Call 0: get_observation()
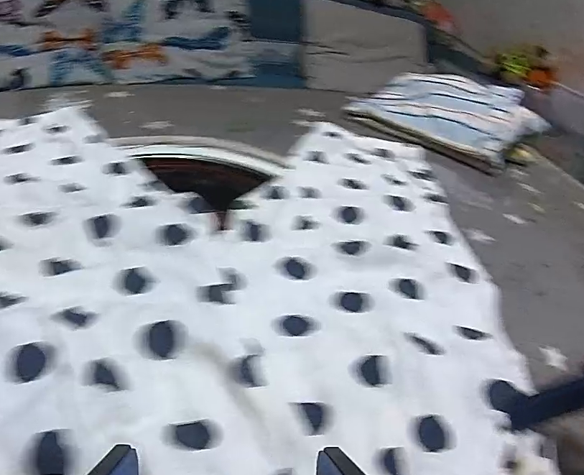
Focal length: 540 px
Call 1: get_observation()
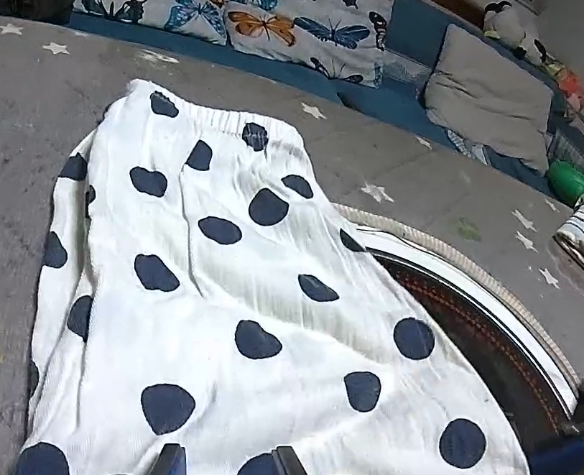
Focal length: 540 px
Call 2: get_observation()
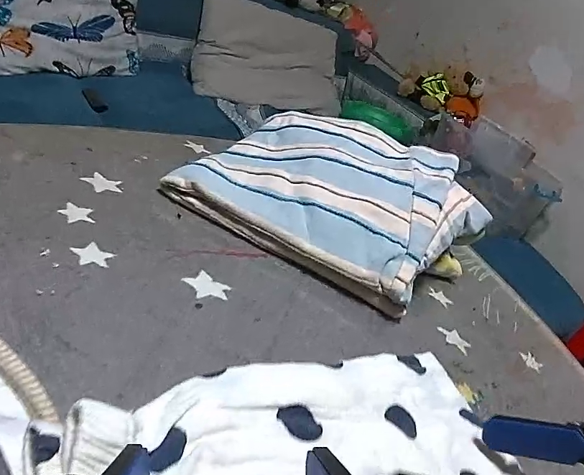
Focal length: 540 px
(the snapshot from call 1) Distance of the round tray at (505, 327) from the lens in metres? About 0.34 meters.
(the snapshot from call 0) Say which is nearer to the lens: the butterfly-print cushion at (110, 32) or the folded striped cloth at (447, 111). The folded striped cloth, by the look of it.
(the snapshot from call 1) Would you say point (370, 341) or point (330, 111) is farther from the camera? The farther one is point (330, 111).
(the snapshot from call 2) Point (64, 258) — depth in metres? I'd estimate 0.29 meters.
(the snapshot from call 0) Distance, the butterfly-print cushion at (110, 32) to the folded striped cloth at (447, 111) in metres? 1.52 meters or so.
